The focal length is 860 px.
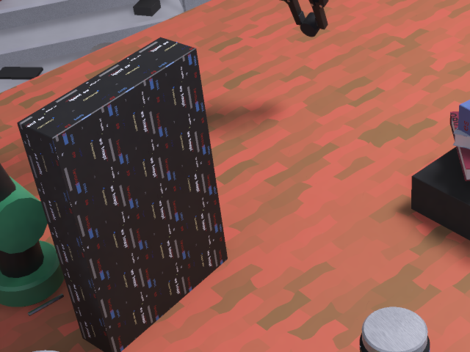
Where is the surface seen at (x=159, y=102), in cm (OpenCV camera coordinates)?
(-8.1, -8.0, 92.5)

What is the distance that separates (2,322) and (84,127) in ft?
1.158

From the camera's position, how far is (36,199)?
103.5cm

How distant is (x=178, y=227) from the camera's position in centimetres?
102.2

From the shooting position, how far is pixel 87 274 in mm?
933

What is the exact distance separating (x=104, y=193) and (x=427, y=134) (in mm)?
597

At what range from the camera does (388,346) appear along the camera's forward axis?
83.4 centimetres

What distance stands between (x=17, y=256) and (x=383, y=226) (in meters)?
0.478

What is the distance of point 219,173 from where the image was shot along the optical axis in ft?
4.213

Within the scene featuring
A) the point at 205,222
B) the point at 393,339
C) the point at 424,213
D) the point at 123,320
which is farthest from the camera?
the point at 424,213

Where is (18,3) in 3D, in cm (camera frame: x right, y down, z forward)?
(-68.4, -54.7, 271.3)

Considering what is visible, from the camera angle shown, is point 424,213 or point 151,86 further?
point 424,213

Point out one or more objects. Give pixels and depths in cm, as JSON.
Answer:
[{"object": "cap", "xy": [309, 26], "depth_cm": 128.2}]

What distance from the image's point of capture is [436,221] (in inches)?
44.80

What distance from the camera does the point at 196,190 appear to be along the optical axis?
102.6cm

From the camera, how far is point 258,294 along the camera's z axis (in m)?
1.067

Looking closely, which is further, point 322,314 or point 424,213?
point 424,213

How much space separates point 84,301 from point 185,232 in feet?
0.480
